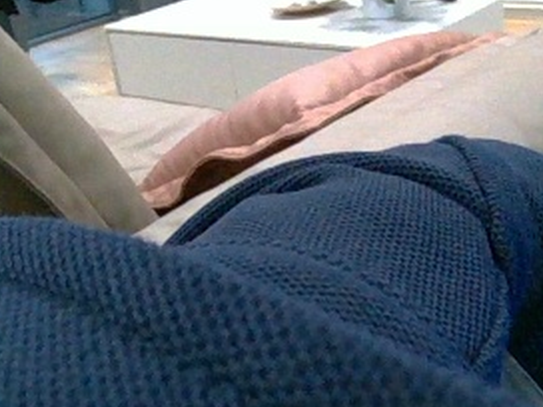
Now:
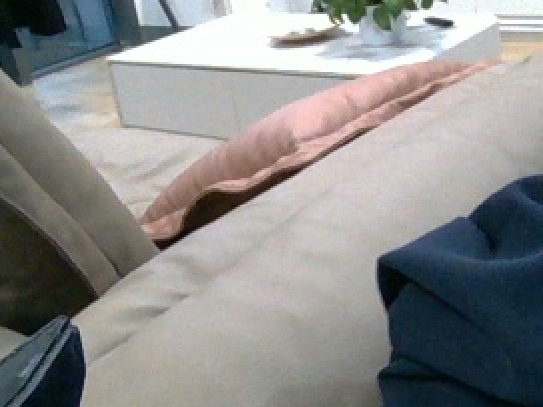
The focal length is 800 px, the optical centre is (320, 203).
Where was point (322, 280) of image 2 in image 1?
hidden
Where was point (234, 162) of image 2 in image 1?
[235, 130]
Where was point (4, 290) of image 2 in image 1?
hidden
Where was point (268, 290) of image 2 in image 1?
hidden
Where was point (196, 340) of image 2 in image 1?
hidden
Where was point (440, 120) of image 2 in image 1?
[447, 89]
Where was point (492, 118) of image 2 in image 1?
[500, 88]
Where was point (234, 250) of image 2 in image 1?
hidden
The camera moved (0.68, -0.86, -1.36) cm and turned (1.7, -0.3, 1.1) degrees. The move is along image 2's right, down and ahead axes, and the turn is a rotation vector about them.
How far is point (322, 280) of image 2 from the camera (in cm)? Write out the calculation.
In image 1: hidden, so can't triangulate
Depth ≈ 52.5 cm
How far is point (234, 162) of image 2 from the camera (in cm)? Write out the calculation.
In image 1: (235, 130)
Lens distortion: small
Without the rotation = (235, 130) rotated by (-1.7, 0.3, -1.1) degrees = (238, 156)
Disparity in y = 156 − 162 = -6 px, too small to triangulate
Depth ≈ 102.4 cm
